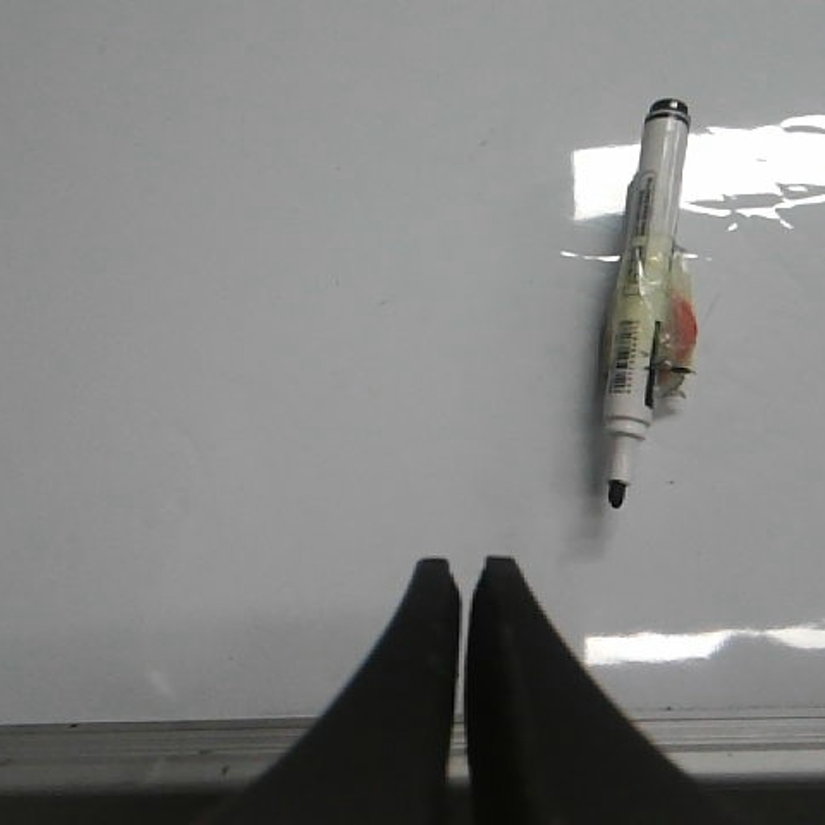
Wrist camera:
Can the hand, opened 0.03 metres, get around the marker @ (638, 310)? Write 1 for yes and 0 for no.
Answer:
1
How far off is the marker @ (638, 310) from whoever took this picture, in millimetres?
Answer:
257 millimetres
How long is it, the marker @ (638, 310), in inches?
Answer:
5.2 inches
